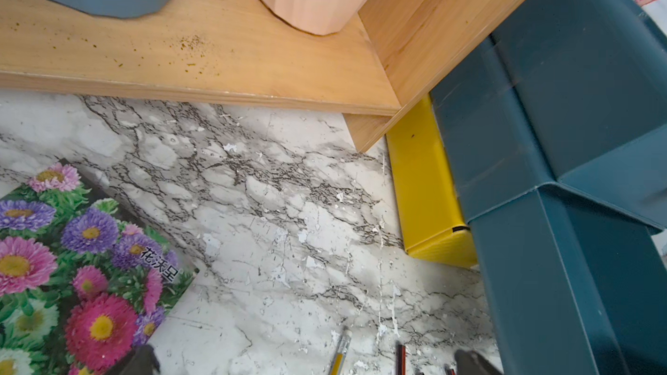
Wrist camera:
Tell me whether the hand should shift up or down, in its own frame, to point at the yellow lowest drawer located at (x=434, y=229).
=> Down.
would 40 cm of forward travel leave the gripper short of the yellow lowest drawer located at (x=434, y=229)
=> Nope.
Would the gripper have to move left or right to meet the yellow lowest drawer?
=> Right.
